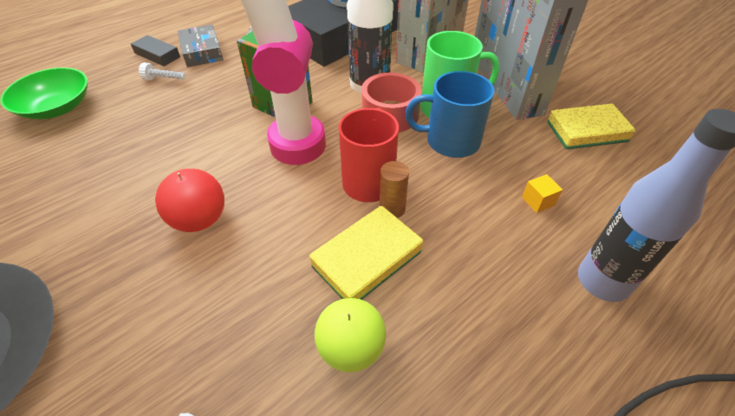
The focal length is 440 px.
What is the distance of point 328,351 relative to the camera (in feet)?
1.339

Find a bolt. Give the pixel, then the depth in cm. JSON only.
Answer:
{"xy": [150, 73], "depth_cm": 76.5}

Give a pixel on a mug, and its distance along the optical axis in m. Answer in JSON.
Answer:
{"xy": [452, 119], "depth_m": 0.598}

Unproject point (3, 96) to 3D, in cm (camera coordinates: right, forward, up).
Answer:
(-57.2, 69.3, 17.5)

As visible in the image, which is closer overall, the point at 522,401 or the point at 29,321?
the point at 522,401

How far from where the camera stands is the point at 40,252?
54.0 centimetres

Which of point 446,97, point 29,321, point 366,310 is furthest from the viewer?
point 446,97

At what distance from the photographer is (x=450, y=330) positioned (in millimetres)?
473

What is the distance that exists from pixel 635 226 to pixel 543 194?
153mm

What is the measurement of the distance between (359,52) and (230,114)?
0.230m

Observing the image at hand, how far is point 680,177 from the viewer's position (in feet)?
1.218

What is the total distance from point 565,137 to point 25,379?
2.352ft

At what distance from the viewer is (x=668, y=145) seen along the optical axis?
665 mm

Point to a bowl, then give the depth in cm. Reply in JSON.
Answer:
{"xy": [45, 93], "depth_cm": 74.2}

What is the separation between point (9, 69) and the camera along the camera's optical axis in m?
0.802

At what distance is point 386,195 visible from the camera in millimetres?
544

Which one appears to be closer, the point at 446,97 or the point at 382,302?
the point at 382,302

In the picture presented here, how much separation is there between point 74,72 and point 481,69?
2.293ft

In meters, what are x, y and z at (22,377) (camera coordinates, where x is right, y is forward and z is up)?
(-0.334, 0.425, -0.164)

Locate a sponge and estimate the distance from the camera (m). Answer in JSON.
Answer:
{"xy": [590, 126], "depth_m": 0.655}

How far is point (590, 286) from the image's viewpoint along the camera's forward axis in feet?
1.628
